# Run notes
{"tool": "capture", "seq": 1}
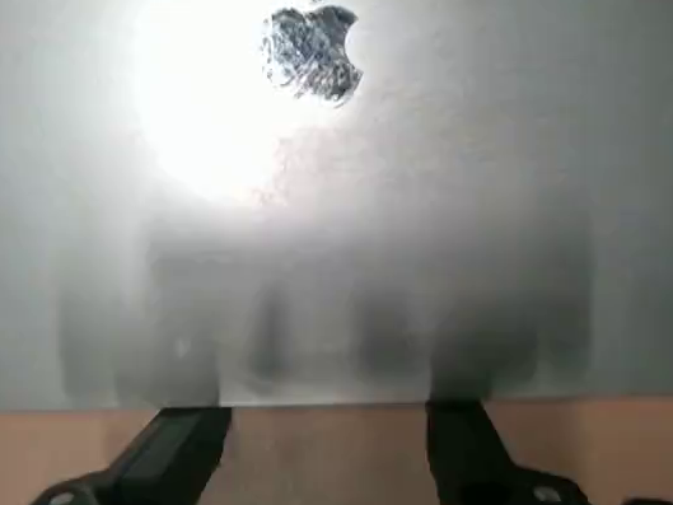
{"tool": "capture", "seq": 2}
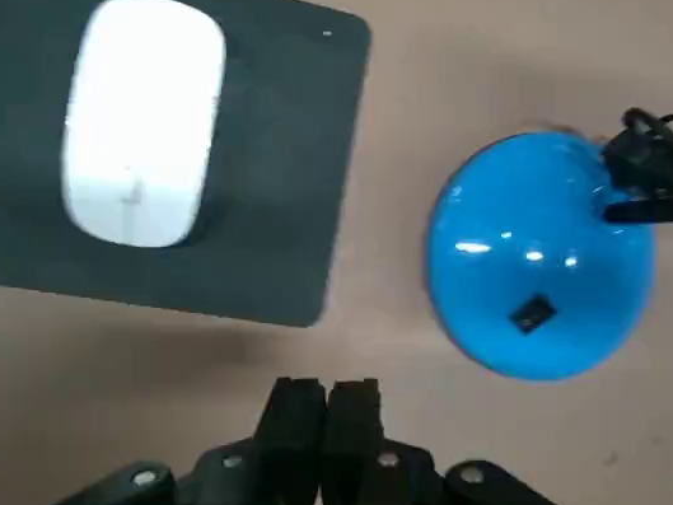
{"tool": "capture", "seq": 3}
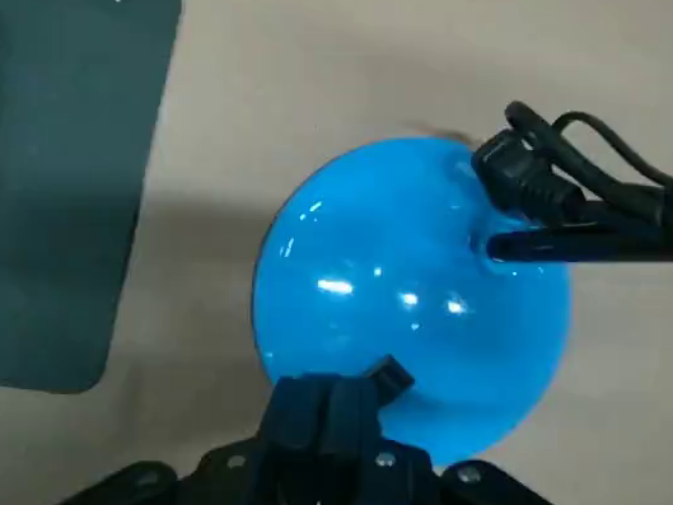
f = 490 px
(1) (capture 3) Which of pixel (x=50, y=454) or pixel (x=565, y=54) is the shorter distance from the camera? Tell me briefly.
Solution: That would be pixel (x=50, y=454).
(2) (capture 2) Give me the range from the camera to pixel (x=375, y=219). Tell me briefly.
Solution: 25.9 cm.
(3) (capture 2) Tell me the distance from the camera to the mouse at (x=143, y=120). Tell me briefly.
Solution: About 21.9 cm.
